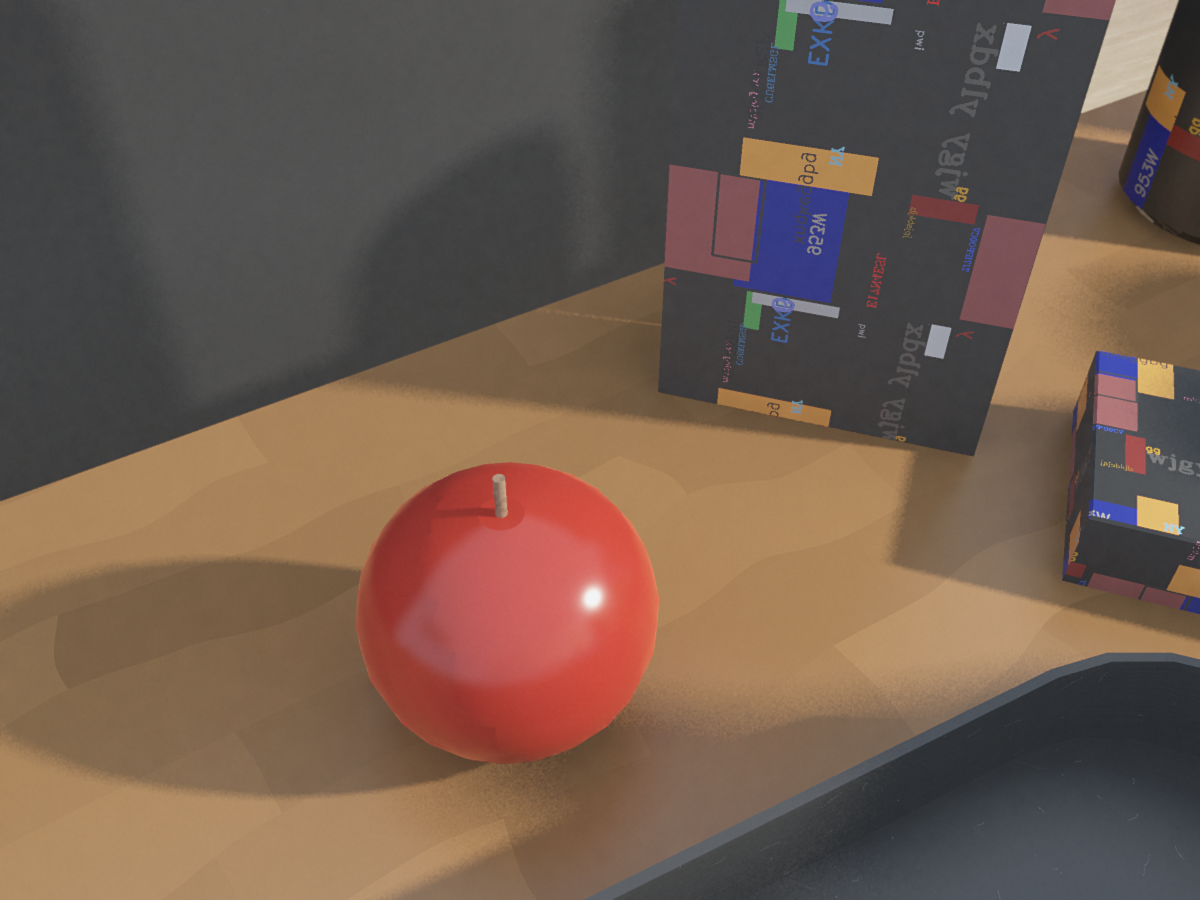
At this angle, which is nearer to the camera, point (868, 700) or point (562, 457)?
point (868, 700)

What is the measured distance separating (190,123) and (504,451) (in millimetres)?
223

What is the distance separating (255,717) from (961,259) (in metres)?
0.213

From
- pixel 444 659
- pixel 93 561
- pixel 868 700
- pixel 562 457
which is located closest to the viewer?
pixel 444 659

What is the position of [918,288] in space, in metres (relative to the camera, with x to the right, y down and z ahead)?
(0.086, -0.044, 0.309)

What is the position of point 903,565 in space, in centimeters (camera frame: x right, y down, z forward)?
(8.2, 3.1, 31.0)

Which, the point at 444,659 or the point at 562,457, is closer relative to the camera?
the point at 444,659

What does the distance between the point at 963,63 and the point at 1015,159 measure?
0.091 ft

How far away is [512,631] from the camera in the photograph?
22.5 cm

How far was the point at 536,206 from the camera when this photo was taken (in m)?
0.581

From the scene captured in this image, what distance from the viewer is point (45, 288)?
467 millimetres

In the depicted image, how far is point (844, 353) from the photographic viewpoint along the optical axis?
1.084ft

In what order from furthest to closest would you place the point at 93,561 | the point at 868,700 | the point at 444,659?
the point at 93,561
the point at 868,700
the point at 444,659

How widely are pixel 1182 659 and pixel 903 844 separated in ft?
0.238

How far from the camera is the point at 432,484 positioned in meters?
0.253

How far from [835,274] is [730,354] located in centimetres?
4.3

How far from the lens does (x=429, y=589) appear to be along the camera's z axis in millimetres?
229

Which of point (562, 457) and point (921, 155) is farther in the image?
point (562, 457)

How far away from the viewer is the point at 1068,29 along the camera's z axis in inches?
10.03

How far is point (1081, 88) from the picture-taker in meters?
0.262

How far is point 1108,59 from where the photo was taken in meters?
2.400

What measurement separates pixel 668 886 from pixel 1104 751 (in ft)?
0.379

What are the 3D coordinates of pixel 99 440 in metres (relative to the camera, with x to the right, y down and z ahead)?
(-0.229, -0.004, 0.522)
